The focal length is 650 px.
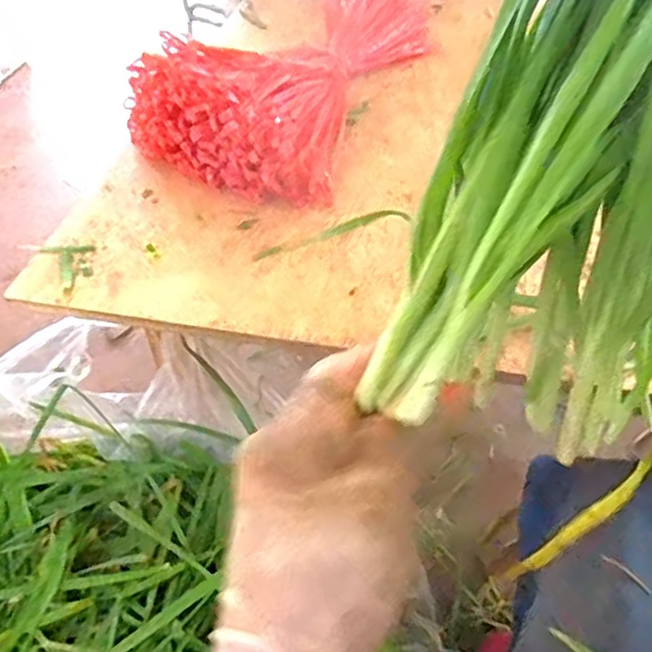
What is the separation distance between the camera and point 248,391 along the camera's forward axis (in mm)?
534

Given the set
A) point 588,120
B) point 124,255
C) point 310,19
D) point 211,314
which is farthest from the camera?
point 310,19

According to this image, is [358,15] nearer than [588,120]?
No

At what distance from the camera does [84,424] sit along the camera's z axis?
0.51 metres

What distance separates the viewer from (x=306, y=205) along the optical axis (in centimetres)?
53.5

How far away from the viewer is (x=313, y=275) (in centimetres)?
48.3

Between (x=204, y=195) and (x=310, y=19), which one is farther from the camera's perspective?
(x=310, y=19)

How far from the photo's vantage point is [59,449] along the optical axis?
551 mm

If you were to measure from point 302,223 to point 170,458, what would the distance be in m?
0.22

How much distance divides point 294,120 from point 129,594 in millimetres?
387

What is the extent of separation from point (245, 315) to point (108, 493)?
205 mm

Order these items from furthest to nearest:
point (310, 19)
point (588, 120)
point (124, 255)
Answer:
1. point (310, 19)
2. point (124, 255)
3. point (588, 120)

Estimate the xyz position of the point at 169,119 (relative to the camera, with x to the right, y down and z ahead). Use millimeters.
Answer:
(-130, -171, 545)

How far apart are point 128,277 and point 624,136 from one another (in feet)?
1.27

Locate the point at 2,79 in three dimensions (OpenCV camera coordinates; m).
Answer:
(-0.864, -0.658, 1.768)

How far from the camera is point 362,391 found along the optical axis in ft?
0.67

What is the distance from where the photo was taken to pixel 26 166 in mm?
1553

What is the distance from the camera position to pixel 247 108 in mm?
515

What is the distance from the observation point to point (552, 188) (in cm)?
17.5

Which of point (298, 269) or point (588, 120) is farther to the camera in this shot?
point (298, 269)

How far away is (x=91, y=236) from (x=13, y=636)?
298 millimetres

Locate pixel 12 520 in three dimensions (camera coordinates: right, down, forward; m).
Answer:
(-0.250, 0.155, 0.526)

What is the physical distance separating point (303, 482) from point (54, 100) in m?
1.76
